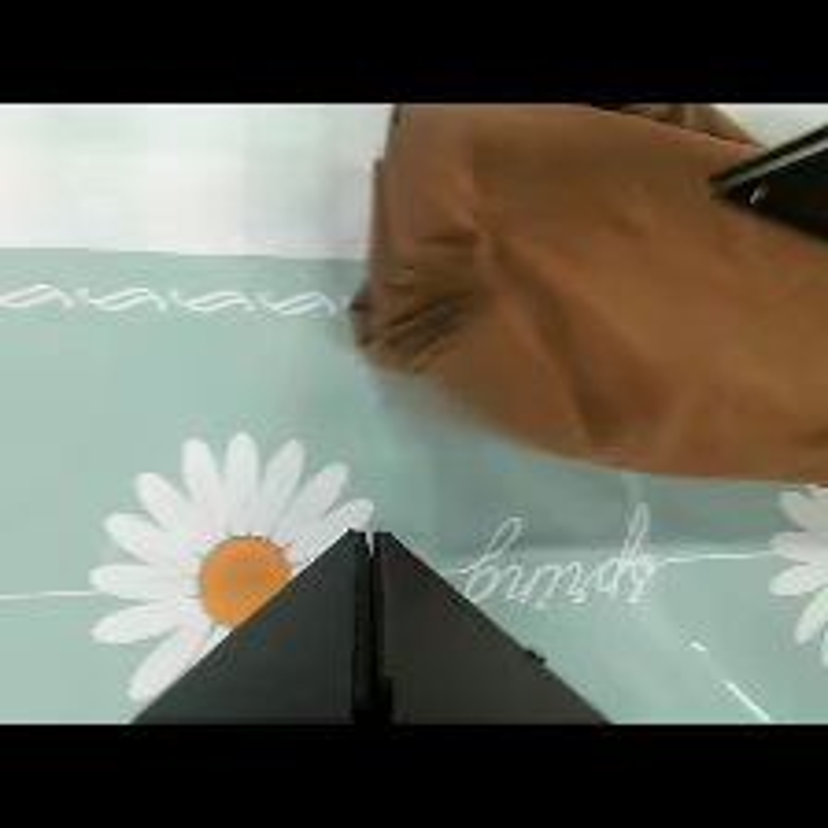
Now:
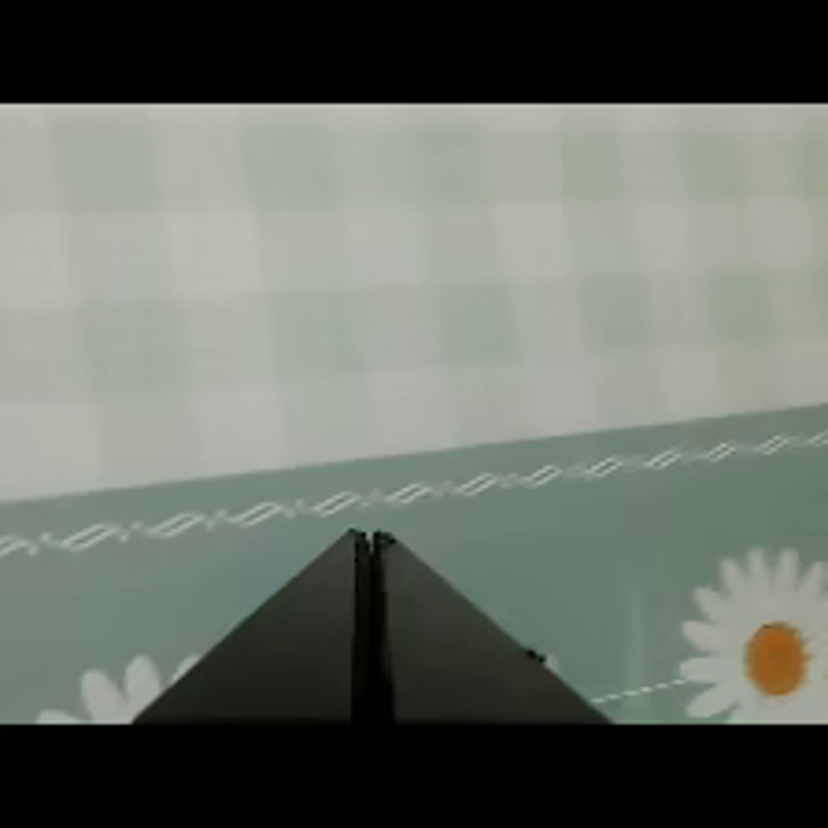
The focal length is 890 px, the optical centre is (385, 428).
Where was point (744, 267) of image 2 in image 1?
out of view
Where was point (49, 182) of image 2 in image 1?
out of view
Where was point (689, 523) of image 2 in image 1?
out of view
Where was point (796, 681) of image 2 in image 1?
out of view
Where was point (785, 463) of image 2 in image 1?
out of view
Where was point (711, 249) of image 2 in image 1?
out of view
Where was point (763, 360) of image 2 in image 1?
out of view
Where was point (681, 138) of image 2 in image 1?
out of view
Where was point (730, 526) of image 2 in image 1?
out of view
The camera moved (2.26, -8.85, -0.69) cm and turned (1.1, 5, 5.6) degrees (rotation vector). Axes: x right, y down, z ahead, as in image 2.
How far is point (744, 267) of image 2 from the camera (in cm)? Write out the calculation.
In image 1: out of view, so can't triangulate
Depth by eye ≈ 49.0 cm
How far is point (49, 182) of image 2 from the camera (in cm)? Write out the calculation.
In image 1: out of view, so can't triangulate
Depth by eye ≈ 36.8 cm
